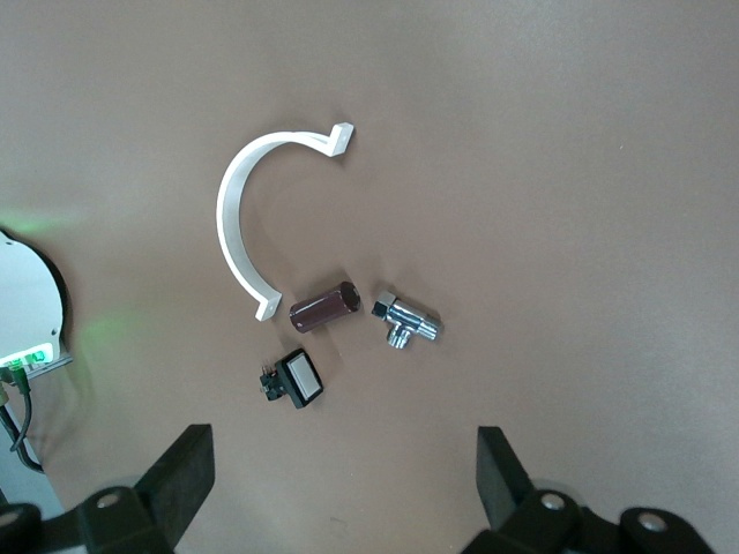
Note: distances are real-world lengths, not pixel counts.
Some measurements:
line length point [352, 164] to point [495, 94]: 12.5 cm.
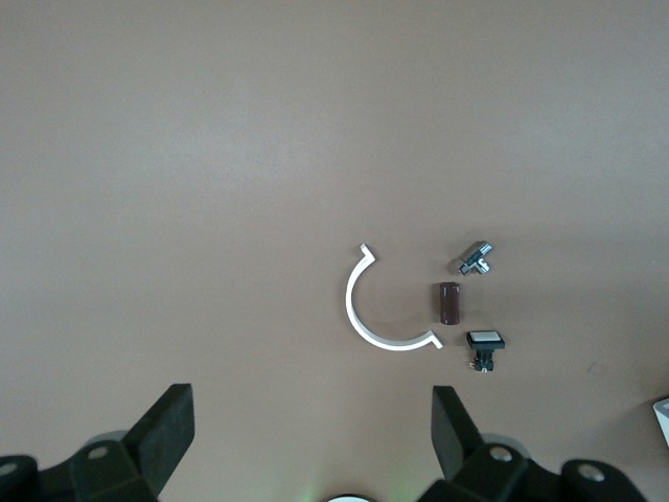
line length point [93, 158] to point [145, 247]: 16.0 cm.
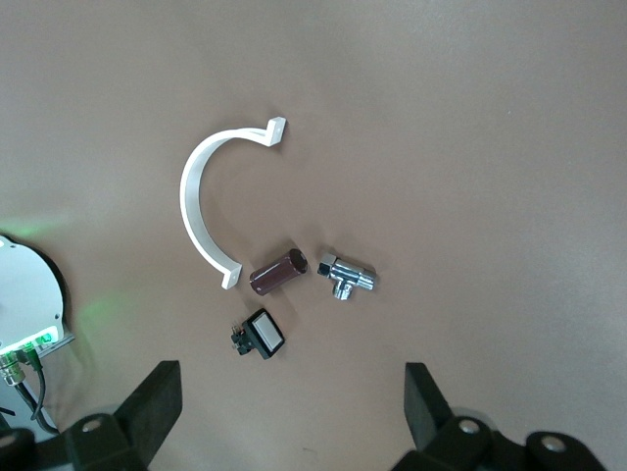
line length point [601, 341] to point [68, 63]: 63.2 cm.
